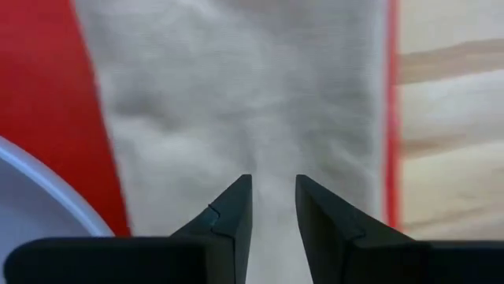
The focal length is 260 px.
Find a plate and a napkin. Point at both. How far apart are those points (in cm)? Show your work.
Plate: at (39, 198), depth ≈ 10.8 cm
Napkin: at (237, 95), depth ≈ 12.3 cm
Offset across the image ≈ 9.6 cm
Depth offset = 12.3 − 10.8 = 1.5 cm
Distance = √(offset across the image² + depth offset²) = √(9.6² + 1.5²) = 9.7 cm
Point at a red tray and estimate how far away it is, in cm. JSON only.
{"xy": [87, 118], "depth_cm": 11.6}
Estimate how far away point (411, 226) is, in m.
0.160
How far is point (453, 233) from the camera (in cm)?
16.6
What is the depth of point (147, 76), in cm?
11.7
